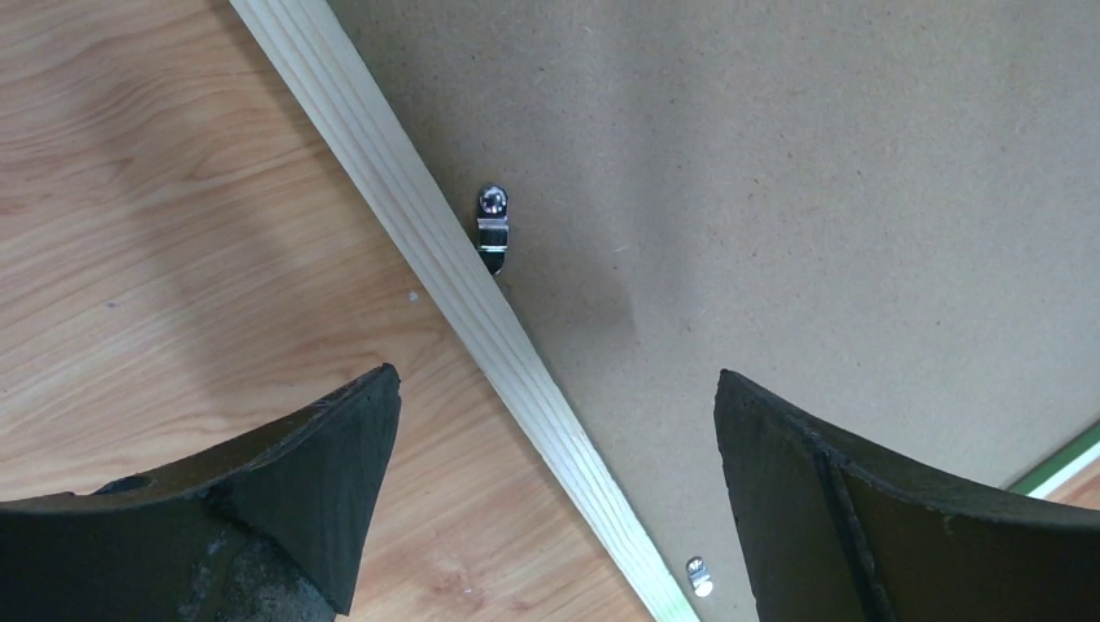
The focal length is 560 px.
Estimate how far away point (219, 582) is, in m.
0.071
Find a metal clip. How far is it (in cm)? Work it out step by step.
Location: (490, 226)
Endpoints: (491, 274), (494, 185)
Apparent size = sqrt((494 - 491)**2 + (274 - 185)**2) = 89 px
Real size ~ 2.3 cm
Depth = focal length * real size / apparent size = 560 * 2.3 / 89 = 14.5 cm
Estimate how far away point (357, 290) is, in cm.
14.9
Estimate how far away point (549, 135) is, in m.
0.140
